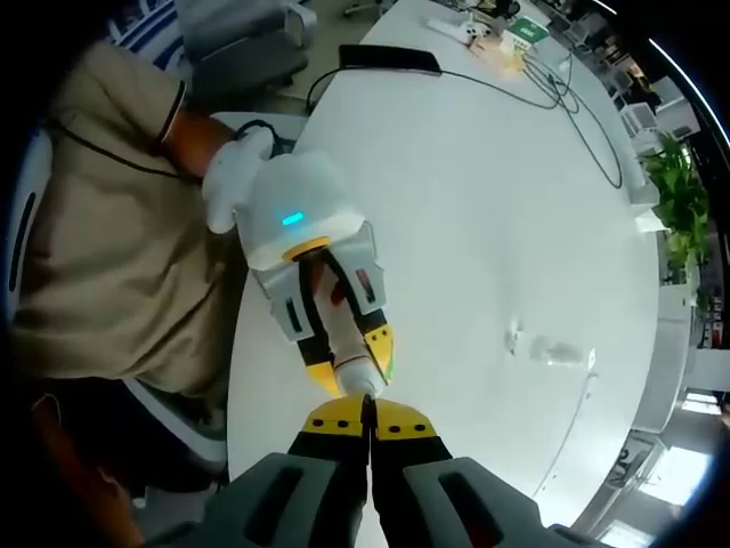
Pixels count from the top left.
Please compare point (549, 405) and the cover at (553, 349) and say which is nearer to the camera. cover at (553, 349)
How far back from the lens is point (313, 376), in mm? 172
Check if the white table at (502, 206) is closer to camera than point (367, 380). nope
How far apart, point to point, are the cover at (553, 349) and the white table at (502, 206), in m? 0.189
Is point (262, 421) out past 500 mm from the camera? nope
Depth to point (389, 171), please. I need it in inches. 9.8
